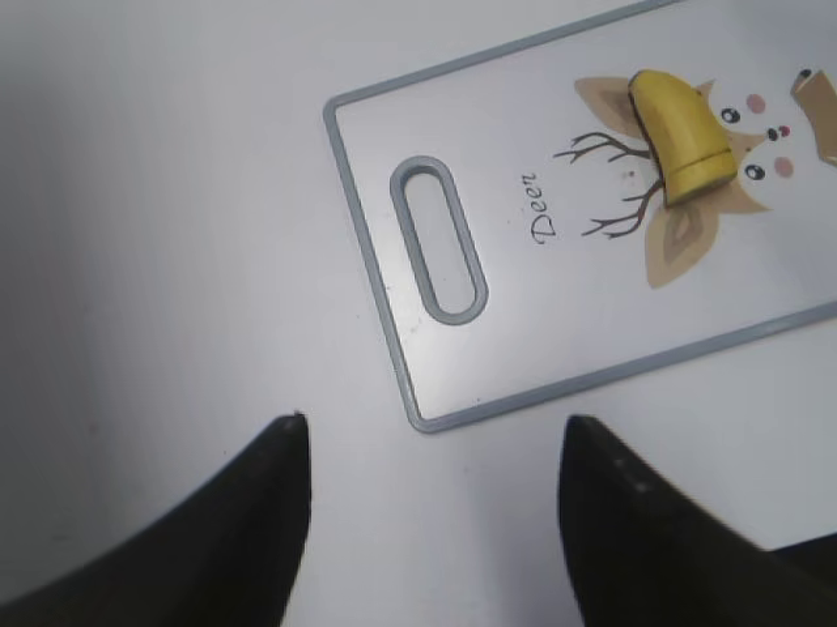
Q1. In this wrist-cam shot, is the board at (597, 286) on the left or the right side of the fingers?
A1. Right.

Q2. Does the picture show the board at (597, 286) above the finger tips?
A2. Yes.

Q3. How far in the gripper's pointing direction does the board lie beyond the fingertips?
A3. 24.9 cm.

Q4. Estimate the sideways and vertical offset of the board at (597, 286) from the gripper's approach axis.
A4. Right by 9.9 cm; down by 5.9 cm.

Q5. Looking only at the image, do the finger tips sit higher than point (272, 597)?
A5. Yes.

